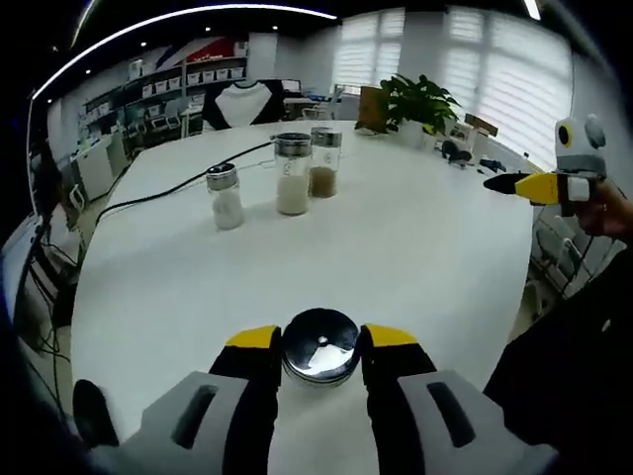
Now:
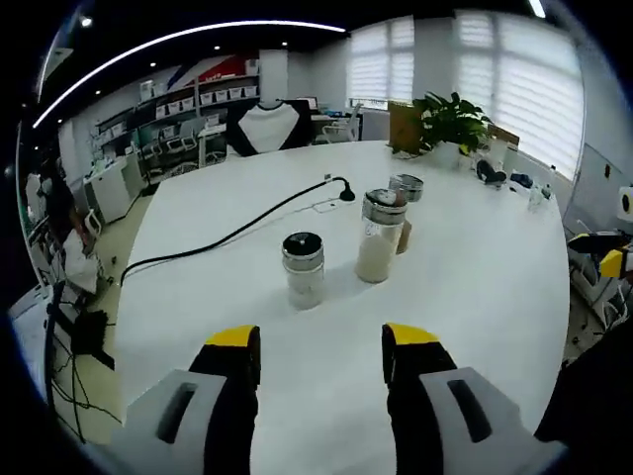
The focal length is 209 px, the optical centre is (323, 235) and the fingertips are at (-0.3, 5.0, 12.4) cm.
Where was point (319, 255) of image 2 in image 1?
[233, 175]
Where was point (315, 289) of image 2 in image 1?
[231, 209]
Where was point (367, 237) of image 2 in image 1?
[285, 177]
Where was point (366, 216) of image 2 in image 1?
[276, 152]
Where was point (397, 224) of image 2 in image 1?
[304, 155]
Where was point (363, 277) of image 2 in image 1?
[280, 210]
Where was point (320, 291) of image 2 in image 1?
[239, 214]
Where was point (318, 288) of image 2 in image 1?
[237, 211]
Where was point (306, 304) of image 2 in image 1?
[226, 224]
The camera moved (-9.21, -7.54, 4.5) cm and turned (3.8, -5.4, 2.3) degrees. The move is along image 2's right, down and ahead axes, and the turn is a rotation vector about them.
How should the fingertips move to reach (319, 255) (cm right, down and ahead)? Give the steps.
Match in image 1: (233, 175)
Lens distortion: too large to triangulate
Depth ≈ 21.6 cm
Right of the camera = (x − centre x) × depth / focal length = (319 − 323) × 21.6 / 209 = -0.4 cm
Down from the camera = (y − centre y) × depth / focal length = (255 − 235) × 21.6 / 209 = 2.1 cm
Offset = (right, down, depth) − fingertips = (-0.4, 2.1, 21.6) − (-0.3, 5.0, 12.4) = (-0.1, -2.9, 9.2) cm
Between the fingers? no
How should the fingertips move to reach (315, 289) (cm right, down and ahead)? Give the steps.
Match in image 1: (231, 209)
Lens distortion: too large to triangulate
Depth ≈ 23.9 cm
Right of the camera ≈ -1.0 cm
Down from the camera ≈ 6.3 cm
Offset = (right, down, depth) − fingertips = (-1.0, 6.3, 23.9) − (-0.3, 5.0, 12.4) = (-0.7, 1.3, 11.5) cm
Between the fingers? no
